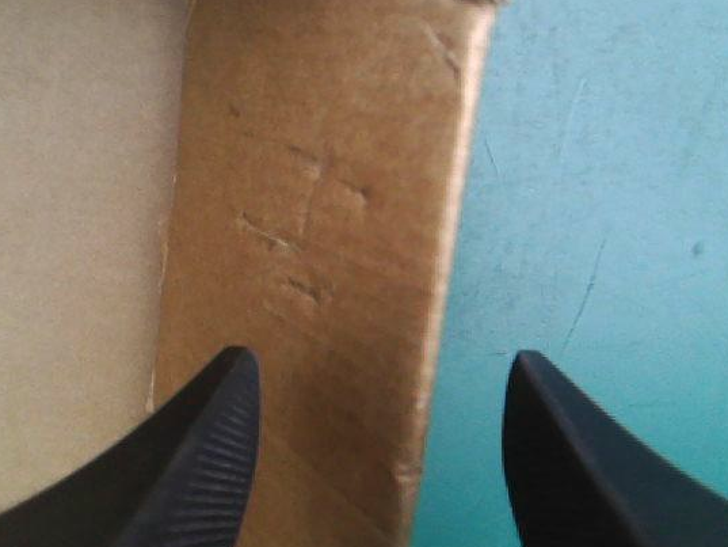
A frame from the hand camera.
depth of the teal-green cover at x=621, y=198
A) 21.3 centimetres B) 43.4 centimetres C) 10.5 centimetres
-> A) 21.3 centimetres
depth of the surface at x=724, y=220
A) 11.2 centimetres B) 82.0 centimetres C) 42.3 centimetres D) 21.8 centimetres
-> D) 21.8 centimetres
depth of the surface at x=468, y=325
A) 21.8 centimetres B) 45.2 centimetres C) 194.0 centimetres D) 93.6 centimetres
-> A) 21.8 centimetres
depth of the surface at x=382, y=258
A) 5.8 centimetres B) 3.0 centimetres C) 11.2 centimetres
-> C) 11.2 centimetres
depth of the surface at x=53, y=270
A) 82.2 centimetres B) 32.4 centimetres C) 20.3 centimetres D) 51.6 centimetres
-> C) 20.3 centimetres
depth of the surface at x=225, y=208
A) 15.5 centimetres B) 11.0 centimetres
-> A) 15.5 centimetres
